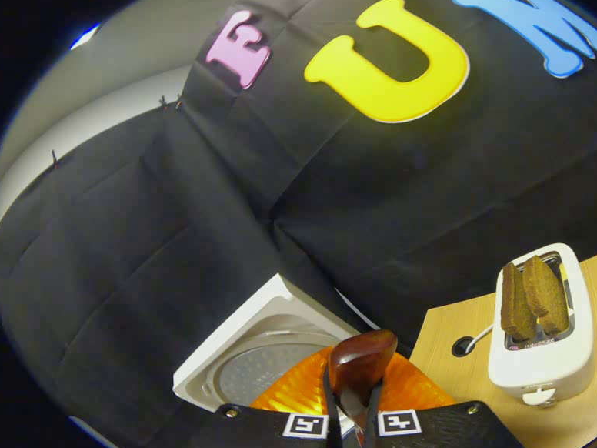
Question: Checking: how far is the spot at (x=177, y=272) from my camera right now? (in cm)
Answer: 88.7 centimetres

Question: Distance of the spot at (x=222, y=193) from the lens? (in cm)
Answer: 76.5 centimetres

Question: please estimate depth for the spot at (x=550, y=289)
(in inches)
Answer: 5.7 inches

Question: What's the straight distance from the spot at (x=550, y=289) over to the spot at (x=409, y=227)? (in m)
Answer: 0.403 metres

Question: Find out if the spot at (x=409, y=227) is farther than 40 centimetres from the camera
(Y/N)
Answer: Y

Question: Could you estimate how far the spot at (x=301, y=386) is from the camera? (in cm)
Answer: 8.0 centimetres

